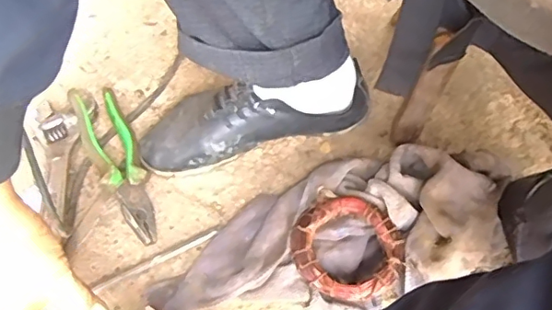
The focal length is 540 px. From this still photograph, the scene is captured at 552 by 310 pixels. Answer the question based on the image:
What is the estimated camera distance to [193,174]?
1.971 ft

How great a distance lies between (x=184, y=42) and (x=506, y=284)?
0.38 m

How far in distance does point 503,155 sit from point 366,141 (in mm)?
161

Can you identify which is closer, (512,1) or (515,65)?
(512,1)

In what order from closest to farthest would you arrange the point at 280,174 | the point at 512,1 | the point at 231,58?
the point at 512,1
the point at 231,58
the point at 280,174

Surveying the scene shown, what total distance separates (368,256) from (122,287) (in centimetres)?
25.0

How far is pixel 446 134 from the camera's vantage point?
25.73 inches

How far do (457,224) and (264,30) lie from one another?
26.0cm

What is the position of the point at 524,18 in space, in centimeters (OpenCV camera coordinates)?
(12.6, -6.9, 27.8)

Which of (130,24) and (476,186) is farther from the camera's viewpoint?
(130,24)

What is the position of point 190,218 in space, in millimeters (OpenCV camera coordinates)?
(-92, 68, 574)

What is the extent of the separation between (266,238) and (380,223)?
0.11 metres

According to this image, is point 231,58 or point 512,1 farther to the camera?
point 231,58

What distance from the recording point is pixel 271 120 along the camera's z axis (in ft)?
1.81

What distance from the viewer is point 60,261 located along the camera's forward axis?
311mm

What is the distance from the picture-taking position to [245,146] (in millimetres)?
581

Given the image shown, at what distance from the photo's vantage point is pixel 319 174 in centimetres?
57.3

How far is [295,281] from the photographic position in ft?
1.74

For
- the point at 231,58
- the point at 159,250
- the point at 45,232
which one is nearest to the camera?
the point at 45,232

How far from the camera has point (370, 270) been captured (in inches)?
21.39

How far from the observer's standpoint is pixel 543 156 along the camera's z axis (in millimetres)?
641

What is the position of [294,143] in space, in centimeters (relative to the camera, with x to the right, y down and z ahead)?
(2.1, -1.3, 62.9)

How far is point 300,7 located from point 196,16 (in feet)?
0.32
